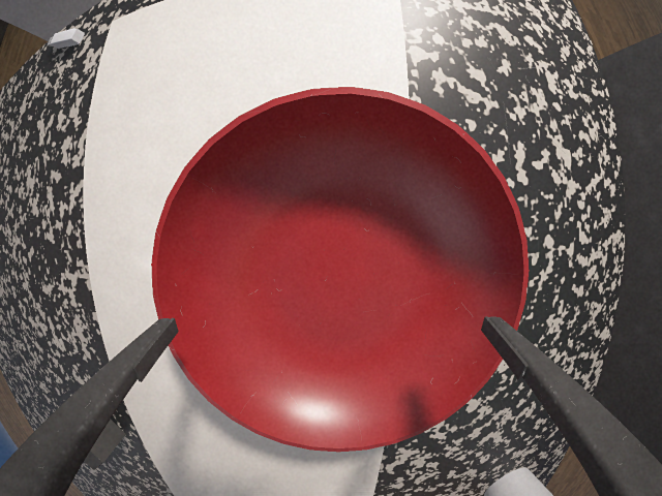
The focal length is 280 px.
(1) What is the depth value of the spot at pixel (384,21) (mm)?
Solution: 120 mm
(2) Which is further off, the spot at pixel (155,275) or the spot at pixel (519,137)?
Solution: The spot at pixel (519,137)
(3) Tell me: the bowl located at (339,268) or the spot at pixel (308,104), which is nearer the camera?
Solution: The spot at pixel (308,104)
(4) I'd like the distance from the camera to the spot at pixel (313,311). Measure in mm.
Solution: 141 mm
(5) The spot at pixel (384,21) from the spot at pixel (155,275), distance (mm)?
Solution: 178 mm
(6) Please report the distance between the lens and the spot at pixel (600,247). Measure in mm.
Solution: 141 mm
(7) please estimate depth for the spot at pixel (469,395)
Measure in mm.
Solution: 111 mm
